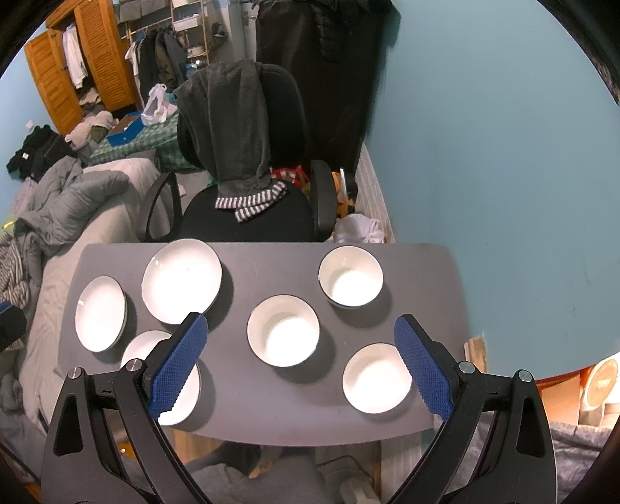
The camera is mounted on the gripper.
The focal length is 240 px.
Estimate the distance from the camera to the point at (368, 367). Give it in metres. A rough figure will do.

0.36 m.

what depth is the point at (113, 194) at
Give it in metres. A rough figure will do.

0.86 m.

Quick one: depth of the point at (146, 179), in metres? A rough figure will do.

1.04 m.

